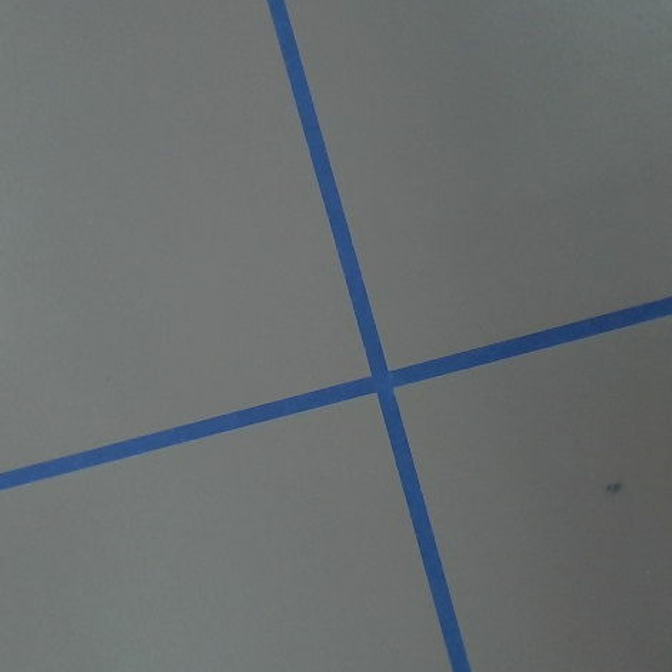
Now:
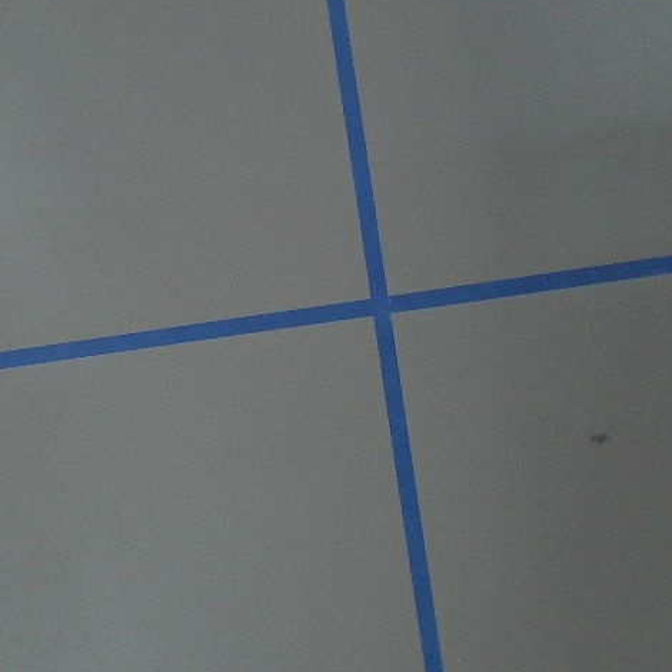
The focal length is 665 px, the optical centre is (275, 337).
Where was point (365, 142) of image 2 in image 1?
[347, 223]
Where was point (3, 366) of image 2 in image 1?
[22, 483]
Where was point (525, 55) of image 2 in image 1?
[493, 120]
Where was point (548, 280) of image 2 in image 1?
[543, 338]
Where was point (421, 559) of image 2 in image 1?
[453, 627]
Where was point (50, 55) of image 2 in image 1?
[32, 173]
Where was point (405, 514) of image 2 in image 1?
[432, 583]
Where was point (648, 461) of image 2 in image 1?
[664, 504]
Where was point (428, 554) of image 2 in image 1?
[459, 620]
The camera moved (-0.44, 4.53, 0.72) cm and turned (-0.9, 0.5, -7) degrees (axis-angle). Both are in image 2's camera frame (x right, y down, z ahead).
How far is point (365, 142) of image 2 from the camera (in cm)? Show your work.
In image 1: (347, 223)
Lens distortion: small
With the camera's turn undone = (347, 223) rotated by (0.9, -0.5, 7) degrees = (355, 222)
Parallax in y = 222 - 142 = 80 px
Pixels from centre = 222 - 337 = -115 px
Depth = (focal length · move down - pixels from centre · move ahead) / parallax = (665 · 4.53 - (-115) · 0.72) / 80 = (3012.45 - (-82.8)) / 80 = 3095.25 / 80 = 38.7 cm
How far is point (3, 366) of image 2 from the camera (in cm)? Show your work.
In image 1: (22, 483)
Lens distortion: small
With the camera's turn undone = (22, 483) rotated by (0.9, -0.5, 7) degrees = (1, 440)
Parallax in y = 440 - 366 = 74 px
Pixels from centre = 440 - 337 = 103 px
Depth = (focal length · move down - pixels from centre · move ahead) / parallax = (665 · 4.53 - 103 · 0.72) / 74 = (3012.45 - 74.16) / 74 = 2938.29 / 74 = 39.7 cm
